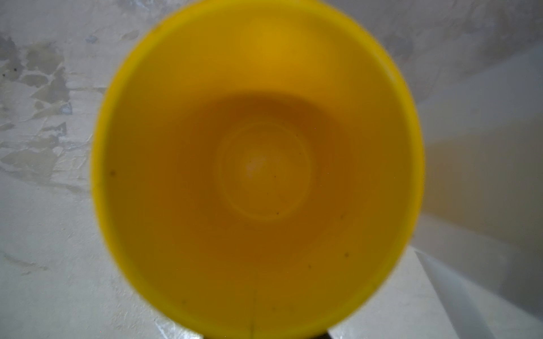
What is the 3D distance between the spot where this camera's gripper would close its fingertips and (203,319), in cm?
5.2

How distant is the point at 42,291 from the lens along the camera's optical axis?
142 mm

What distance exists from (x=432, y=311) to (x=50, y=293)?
286 mm

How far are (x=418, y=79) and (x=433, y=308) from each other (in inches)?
6.36

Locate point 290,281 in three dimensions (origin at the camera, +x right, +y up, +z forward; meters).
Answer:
(0.007, -0.035, 0.062)

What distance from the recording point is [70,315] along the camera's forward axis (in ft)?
0.465

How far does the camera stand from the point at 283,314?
5.0 cm

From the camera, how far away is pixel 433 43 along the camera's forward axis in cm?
14.7

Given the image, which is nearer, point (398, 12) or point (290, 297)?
point (290, 297)

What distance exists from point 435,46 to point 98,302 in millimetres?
314

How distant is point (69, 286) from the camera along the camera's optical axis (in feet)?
0.467

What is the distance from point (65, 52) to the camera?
0.484 feet

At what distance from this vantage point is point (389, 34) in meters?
0.148

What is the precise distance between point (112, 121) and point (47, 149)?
0.164 meters

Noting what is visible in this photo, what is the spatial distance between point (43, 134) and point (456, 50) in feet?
1.060

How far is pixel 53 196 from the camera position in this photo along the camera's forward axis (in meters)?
0.144

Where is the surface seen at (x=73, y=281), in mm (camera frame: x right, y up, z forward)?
(-146, -80, 143)

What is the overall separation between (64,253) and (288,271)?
178 millimetres

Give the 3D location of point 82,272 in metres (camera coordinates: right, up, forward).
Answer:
(-0.139, -0.074, 0.143)

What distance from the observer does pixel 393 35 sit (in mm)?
148

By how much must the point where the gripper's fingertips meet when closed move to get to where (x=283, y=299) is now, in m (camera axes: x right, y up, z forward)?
(0.006, 0.015, -0.039)

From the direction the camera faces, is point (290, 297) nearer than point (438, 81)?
Yes

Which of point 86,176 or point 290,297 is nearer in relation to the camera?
point 290,297

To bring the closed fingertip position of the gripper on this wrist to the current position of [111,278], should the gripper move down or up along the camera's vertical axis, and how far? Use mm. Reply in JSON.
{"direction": "down", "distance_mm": 28}

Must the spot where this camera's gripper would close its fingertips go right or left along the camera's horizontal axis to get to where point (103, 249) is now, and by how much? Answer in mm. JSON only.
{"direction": "left", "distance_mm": 123}
